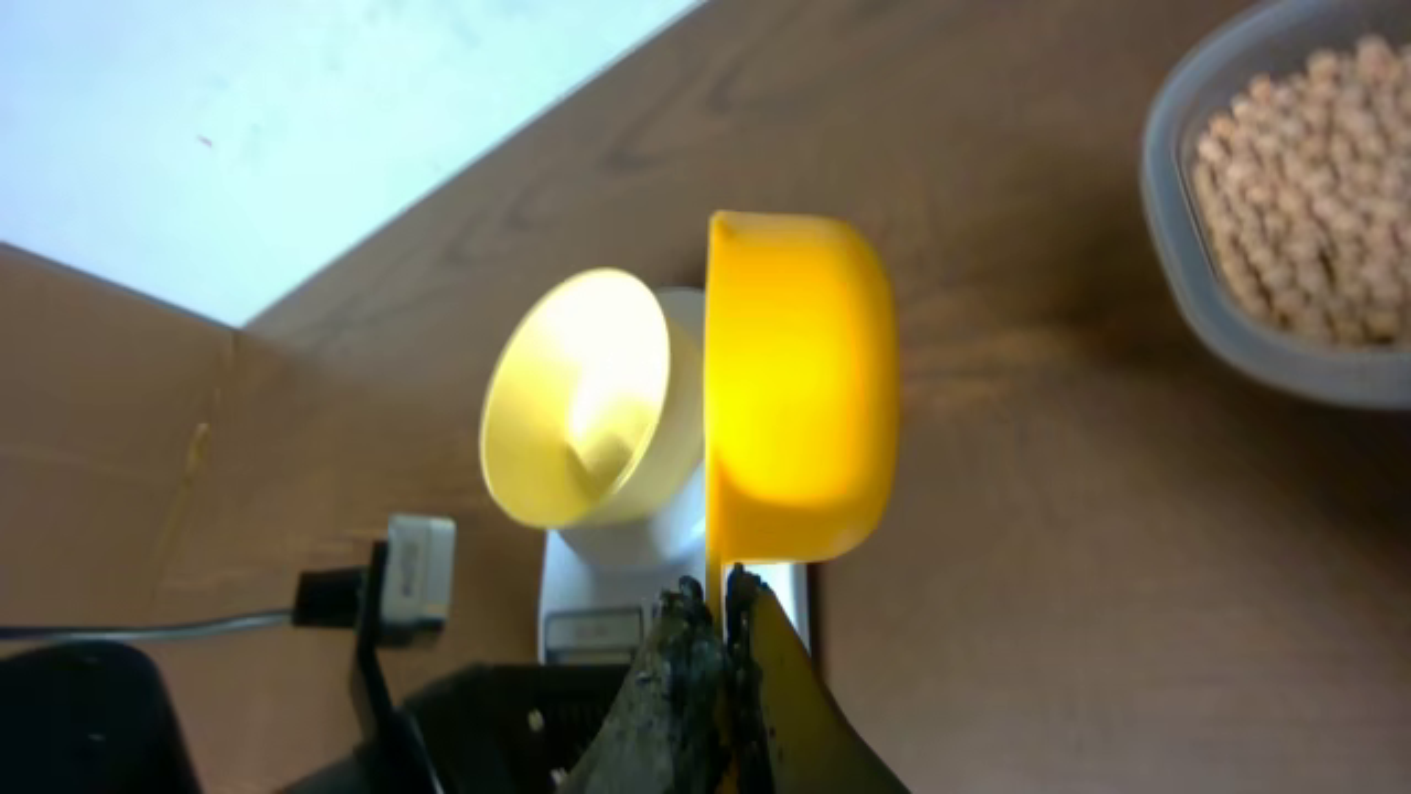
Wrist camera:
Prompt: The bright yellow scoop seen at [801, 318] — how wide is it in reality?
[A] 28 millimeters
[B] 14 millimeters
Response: [A]

